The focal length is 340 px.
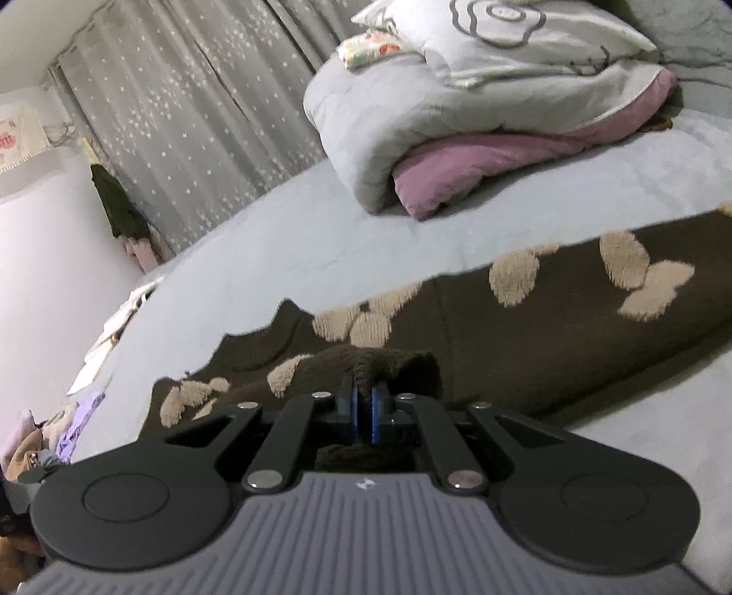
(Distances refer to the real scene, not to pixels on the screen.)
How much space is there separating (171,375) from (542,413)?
1.776 ft

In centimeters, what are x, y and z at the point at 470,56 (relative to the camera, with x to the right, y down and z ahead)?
(12.8, -30.5, 33.9)

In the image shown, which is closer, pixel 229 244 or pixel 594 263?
pixel 594 263

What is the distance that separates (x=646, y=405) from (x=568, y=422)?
0.163ft

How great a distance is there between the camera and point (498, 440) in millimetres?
69

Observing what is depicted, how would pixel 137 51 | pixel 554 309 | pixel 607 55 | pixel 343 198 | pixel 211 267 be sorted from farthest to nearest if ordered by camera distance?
pixel 137 51
pixel 211 267
pixel 343 198
pixel 607 55
pixel 554 309

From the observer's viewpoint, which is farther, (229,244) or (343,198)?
(229,244)

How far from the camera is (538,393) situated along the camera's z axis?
0.559 feet

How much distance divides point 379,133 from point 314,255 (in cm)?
22.5

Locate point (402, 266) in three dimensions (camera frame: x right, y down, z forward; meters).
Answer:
(0.038, -0.038, 0.389)

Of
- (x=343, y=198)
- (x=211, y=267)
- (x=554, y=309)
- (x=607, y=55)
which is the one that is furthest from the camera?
(x=211, y=267)

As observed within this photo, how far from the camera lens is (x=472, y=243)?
35.2cm

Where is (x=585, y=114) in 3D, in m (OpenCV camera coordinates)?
(0.285, -0.244, 0.336)

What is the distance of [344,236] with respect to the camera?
54.7 centimetres

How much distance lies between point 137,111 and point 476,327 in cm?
293.9

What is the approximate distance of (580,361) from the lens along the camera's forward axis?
0.537ft

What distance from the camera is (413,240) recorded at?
424mm

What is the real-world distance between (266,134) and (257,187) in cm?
40.9

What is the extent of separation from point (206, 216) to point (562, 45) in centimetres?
267.0

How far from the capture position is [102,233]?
6.905 ft

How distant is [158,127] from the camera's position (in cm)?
202.5

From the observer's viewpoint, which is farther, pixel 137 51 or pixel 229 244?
pixel 137 51

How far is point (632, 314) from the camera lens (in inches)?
6.28
